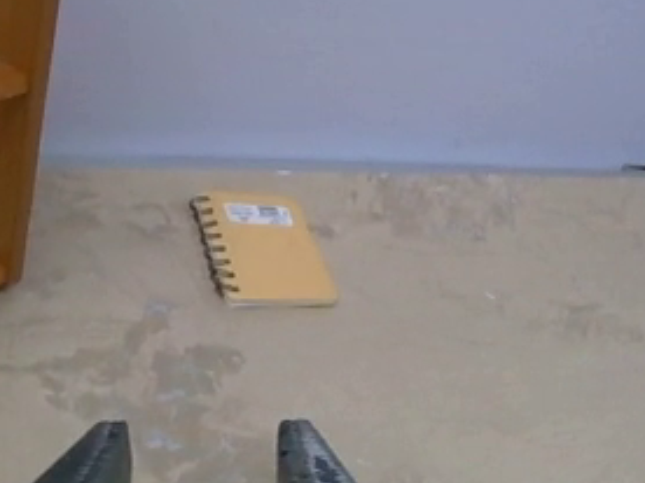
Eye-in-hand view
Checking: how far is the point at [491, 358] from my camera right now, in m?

0.644 m

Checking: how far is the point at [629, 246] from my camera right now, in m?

0.811 m

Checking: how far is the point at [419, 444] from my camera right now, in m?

0.561 m

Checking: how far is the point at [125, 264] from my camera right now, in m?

0.595 m

